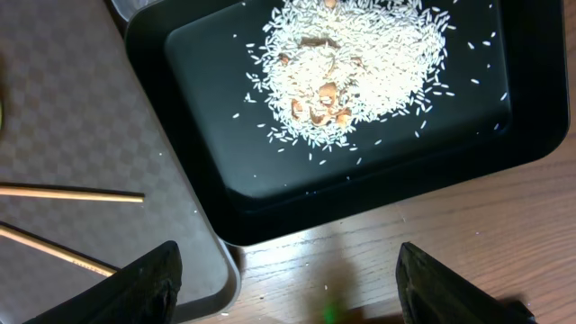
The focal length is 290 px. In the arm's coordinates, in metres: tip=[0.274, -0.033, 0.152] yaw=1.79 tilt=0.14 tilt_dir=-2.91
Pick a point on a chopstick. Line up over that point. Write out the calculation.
Chopstick: pixel (16, 237)
Going straight down, the gripper lands at: (287, 147)
Error right in the image ≈ -0.269 m
Error up in the image ≈ -0.094 m
Image right, in the arm's axes = (cos(yaw), sin(yaw)) = (cos(1.79), sin(1.79)) = (-0.217, 0.976)
Image up, in the arm's axes = (-sin(yaw), cos(yaw)) = (-0.976, -0.217)
Move = error right × image right + error up × image up = -0.269 × (-0.217, 0.976) + (-0.094) × (-0.976, -0.217) = (0.150, -0.242) m
Target = tip + move = (0.274, -0.033) + (0.150, -0.242) = (0.424, -0.275) m
Length of the move = √(0.150² + (-0.242)²) = 0.285 m
Lined up before moving (within 0.02 m)? 0.285 ≥ 0.02, so no
